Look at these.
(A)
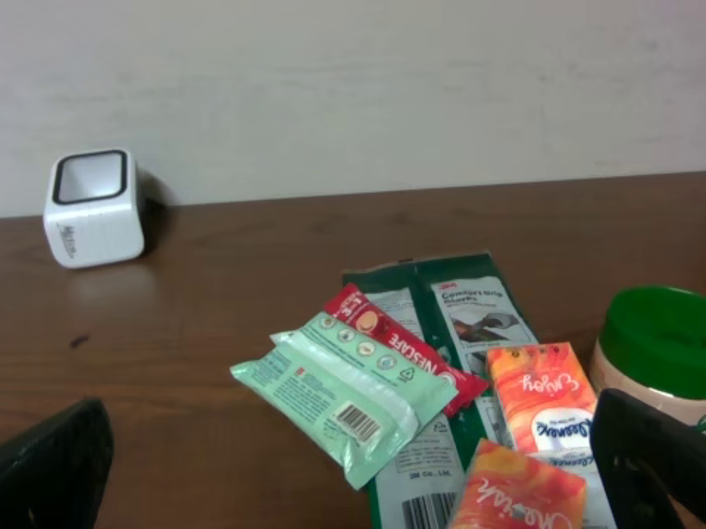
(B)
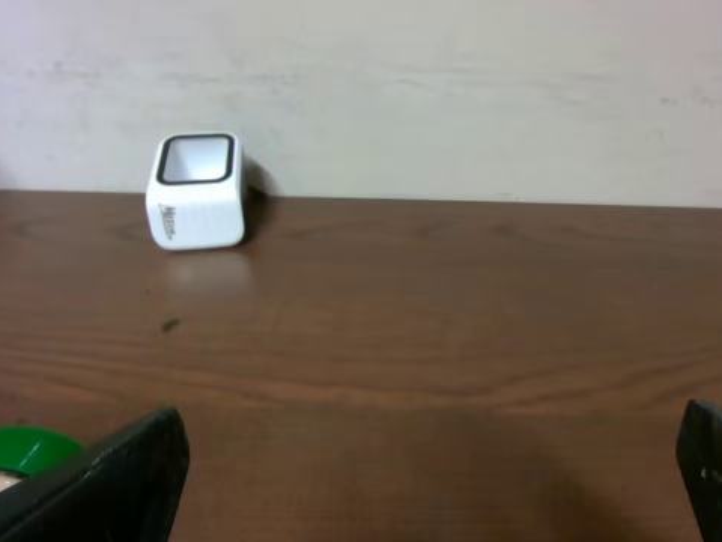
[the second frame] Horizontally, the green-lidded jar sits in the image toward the left.
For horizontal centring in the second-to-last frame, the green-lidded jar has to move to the left.
